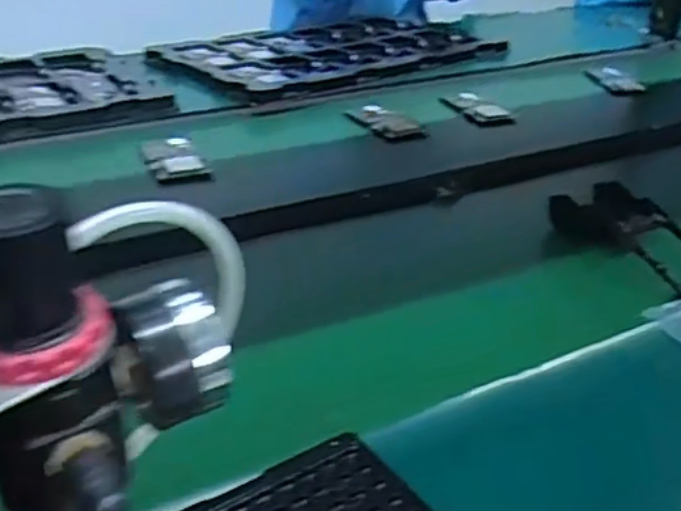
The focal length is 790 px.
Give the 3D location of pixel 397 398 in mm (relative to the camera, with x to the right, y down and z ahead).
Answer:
(53, 134, 740)

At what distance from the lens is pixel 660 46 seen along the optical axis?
4.833ft

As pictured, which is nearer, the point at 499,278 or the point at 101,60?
the point at 499,278

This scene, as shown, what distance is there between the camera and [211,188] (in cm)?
93.9

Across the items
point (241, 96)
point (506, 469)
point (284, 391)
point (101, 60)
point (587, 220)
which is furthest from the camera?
point (101, 60)

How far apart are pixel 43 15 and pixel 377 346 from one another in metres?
1.124

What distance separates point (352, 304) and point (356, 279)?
0.032 m

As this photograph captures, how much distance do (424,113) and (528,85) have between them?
216 millimetres

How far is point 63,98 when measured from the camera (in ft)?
3.492

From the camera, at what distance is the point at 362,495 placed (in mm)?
433

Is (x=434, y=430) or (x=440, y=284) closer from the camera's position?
(x=434, y=430)

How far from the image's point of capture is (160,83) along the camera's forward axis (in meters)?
1.132

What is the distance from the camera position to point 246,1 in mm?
1692

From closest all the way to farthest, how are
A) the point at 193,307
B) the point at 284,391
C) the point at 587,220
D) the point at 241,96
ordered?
1. the point at 193,307
2. the point at 284,391
3. the point at 587,220
4. the point at 241,96

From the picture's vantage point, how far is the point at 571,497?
549mm

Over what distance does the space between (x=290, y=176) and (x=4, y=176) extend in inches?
13.19

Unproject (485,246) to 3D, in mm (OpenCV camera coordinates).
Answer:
(151, -9, 834)

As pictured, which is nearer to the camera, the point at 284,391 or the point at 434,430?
the point at 434,430

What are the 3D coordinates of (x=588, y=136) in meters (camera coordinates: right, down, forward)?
(0.395, -0.189, 1.274)

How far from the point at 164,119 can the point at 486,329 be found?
51.2cm

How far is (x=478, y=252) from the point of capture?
0.830m

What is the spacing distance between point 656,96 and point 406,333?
5.094 feet

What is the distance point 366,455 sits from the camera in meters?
0.460
